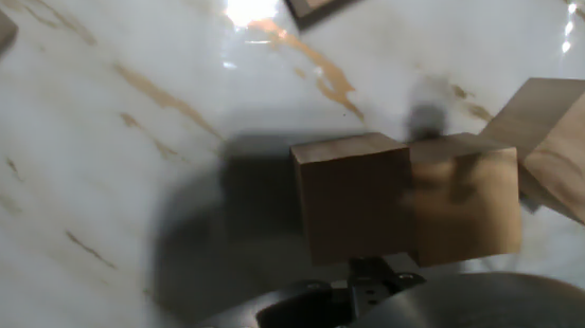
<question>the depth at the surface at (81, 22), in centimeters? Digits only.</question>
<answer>28.0</answer>
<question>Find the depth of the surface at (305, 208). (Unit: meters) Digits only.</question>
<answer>0.253</answer>
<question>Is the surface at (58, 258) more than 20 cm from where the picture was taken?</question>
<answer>Yes</answer>
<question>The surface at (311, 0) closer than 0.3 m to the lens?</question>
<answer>Yes</answer>
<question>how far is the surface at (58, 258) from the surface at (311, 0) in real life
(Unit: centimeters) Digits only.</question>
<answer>22.2</answer>
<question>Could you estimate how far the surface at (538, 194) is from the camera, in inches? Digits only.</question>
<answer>11.0</answer>
